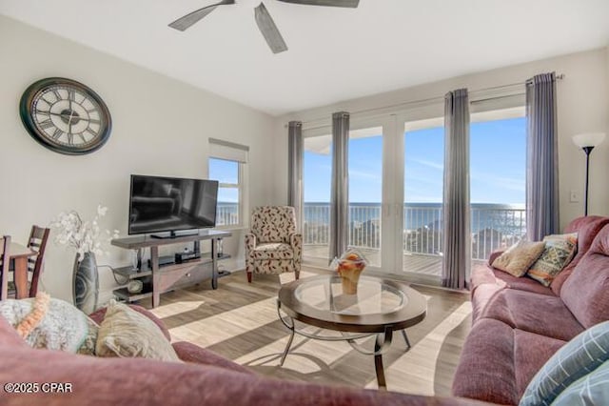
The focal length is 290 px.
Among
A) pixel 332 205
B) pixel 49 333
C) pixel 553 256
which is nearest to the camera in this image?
pixel 49 333

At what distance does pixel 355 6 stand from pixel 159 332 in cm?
218

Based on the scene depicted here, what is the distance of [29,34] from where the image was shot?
2570mm

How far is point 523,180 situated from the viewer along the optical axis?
3.33 meters

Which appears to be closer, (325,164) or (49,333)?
(49,333)

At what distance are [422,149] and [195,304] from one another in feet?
11.5

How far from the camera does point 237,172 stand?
15.7 ft

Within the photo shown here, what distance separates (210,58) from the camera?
10.4 feet

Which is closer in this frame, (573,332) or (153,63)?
(573,332)

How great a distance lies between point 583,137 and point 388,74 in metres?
2.01

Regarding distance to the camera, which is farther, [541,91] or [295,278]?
[295,278]

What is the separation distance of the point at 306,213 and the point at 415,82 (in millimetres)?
2834

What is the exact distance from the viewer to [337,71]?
3457 millimetres

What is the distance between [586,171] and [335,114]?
300 cm

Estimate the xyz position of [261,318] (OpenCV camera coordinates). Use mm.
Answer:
(-413, 1102, 2748)

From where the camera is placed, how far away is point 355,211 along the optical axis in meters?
5.11

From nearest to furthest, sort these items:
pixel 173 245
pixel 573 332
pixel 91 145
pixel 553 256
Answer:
1. pixel 573 332
2. pixel 553 256
3. pixel 91 145
4. pixel 173 245

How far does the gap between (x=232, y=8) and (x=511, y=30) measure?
96.8 inches

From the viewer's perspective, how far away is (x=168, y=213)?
337cm

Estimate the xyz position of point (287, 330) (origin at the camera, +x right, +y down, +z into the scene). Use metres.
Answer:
(-0.15, 1.11, 2.53)

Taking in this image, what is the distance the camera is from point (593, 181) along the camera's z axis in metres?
2.91

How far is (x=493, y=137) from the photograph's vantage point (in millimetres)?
3670

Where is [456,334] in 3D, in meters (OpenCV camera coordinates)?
(1.26, 1.10, 2.40)
